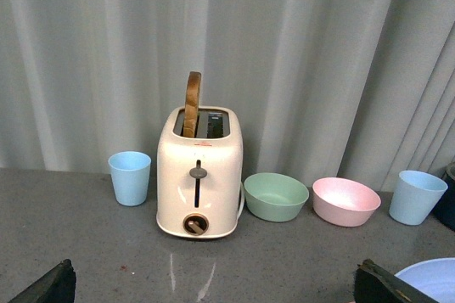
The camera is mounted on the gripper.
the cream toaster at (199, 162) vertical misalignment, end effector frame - Down by 12 centimeters.
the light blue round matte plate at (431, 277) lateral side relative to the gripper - Right.
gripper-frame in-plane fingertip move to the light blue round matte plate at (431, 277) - Right by 23 centimeters and down by 16 centimeters.
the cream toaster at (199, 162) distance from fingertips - 38 centimeters.
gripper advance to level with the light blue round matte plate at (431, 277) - 17 centimeters.
